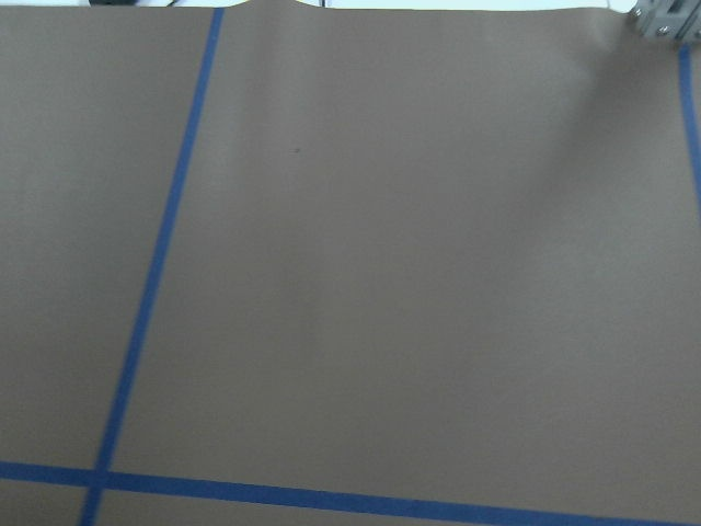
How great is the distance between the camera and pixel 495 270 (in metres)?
0.37

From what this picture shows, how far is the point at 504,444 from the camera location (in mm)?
324

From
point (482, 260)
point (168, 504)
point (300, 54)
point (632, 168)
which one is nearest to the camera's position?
point (168, 504)

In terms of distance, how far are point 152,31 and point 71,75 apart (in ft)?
0.25

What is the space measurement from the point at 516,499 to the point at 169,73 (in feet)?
1.33

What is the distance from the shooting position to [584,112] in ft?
1.38

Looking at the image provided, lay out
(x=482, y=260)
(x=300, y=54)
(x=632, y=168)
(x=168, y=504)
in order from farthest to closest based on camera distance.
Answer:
(x=300, y=54), (x=632, y=168), (x=482, y=260), (x=168, y=504)

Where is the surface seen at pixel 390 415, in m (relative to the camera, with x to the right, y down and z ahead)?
(0.026, 0.097, 0.327)

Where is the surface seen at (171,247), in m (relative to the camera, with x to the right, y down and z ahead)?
(-0.128, -0.013, 0.362)

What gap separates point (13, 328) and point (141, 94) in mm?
201

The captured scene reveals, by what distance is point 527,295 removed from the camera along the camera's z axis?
361 mm

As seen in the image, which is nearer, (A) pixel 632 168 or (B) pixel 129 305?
(B) pixel 129 305

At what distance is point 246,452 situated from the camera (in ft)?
1.03

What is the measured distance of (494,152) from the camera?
0.40 metres

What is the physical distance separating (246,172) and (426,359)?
0.631ft

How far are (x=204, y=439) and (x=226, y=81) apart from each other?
10.97 inches

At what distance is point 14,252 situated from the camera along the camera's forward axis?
35.6 centimetres

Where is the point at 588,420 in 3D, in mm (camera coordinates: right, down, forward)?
(156, 101, 332)

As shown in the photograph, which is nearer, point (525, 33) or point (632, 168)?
point (632, 168)

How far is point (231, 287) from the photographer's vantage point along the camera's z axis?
353mm

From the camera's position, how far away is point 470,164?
0.40 m

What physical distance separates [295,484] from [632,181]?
33.6 cm
